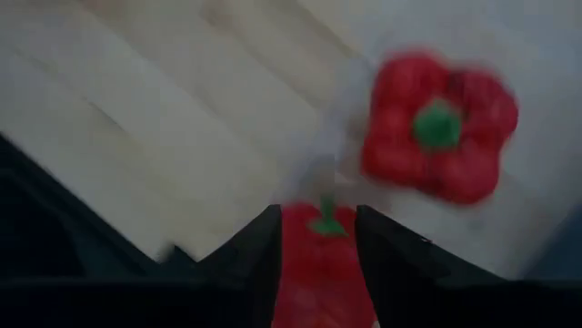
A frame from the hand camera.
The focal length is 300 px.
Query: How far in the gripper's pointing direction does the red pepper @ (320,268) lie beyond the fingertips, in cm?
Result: 2.1 cm
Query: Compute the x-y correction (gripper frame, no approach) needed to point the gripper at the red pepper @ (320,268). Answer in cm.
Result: right 0.2 cm; down 4.1 cm
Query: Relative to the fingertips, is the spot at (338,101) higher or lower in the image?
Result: higher
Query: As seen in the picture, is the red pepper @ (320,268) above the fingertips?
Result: no
